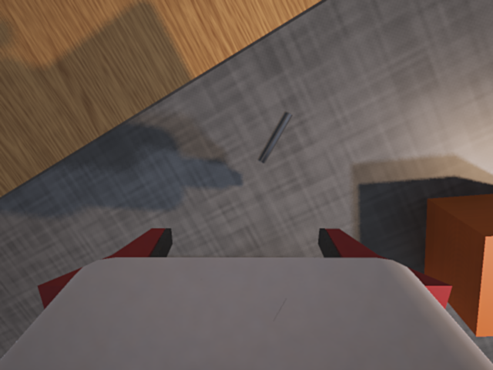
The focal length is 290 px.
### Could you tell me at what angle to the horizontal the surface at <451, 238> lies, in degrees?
About 90 degrees.

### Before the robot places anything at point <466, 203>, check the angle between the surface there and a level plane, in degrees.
About 90 degrees.

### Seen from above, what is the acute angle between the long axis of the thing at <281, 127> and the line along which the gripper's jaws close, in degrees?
About 62 degrees.

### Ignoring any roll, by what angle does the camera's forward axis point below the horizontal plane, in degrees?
About 73 degrees.

